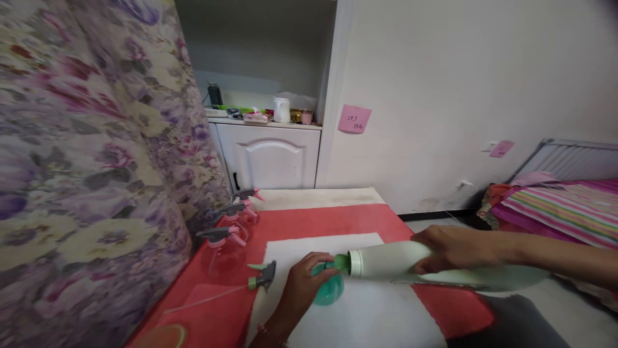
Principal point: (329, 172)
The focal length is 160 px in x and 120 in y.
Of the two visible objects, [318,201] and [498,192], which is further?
[498,192]

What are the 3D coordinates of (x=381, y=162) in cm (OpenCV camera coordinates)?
(30.2, -7.5, 90.7)

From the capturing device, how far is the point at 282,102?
0.666 m

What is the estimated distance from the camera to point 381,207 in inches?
30.04

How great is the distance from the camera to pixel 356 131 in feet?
2.451

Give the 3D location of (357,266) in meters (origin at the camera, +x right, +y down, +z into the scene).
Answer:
(0.050, 0.225, 0.284)

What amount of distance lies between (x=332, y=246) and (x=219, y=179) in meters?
0.531

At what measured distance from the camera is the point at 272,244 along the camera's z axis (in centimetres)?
48.2

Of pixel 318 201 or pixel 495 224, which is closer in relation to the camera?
pixel 318 201

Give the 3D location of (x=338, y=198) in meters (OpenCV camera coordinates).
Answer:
(0.048, 0.176, 0.801)

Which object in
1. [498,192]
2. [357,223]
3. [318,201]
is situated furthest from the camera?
[498,192]

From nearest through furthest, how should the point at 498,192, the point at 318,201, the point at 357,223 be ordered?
the point at 357,223 < the point at 318,201 < the point at 498,192

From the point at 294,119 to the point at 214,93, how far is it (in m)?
0.394

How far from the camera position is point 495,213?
1.147 m

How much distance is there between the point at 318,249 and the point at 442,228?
35.3 cm

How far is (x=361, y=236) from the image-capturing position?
1.781ft

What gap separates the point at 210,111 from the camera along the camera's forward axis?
0.623m

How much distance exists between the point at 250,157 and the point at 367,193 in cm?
64.9

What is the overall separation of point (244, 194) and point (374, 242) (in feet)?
1.556

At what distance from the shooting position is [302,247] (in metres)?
0.464

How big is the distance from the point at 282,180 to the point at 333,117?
474 mm

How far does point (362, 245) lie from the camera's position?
0.495 m

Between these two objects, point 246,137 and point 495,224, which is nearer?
point 246,137
